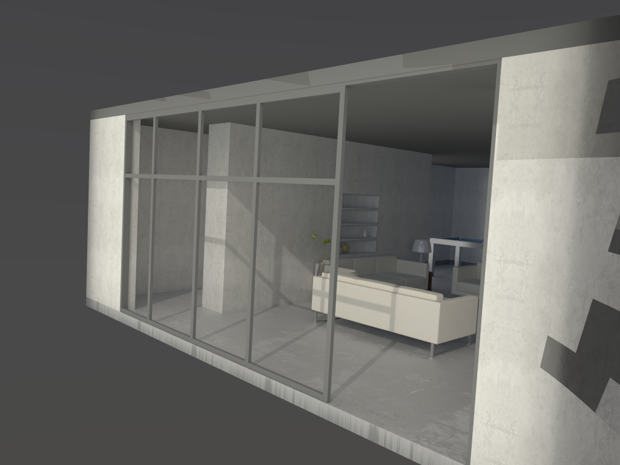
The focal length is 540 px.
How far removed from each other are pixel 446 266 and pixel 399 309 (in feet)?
26.3

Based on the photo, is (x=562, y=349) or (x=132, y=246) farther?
(x=132, y=246)

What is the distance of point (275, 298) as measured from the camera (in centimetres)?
773

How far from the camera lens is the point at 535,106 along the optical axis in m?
3.02

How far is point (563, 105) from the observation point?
2912 millimetres

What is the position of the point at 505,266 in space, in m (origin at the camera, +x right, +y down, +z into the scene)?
(1.15, 0.20, 3.16)

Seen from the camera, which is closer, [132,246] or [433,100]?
[433,100]

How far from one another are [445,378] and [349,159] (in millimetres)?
4403

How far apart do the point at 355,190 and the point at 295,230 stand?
143 centimetres

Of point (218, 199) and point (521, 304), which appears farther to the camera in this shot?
point (218, 199)

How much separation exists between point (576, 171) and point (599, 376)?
108cm

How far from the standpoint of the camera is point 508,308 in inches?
124

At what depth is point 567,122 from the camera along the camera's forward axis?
290 cm

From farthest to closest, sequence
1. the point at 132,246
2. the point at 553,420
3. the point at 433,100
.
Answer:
the point at 132,246
the point at 433,100
the point at 553,420

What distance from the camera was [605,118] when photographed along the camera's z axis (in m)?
2.76

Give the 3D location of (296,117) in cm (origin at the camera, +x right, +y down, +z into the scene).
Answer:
(-15, -131, 610)

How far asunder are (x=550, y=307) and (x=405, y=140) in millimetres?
5239

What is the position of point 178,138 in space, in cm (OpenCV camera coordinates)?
(-201, -145, 824)

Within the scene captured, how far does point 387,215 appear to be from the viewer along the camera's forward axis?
9352mm

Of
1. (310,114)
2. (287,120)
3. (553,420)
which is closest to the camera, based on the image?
(553,420)

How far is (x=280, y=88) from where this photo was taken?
459 cm

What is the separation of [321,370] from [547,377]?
94.9 inches

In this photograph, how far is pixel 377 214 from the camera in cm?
918
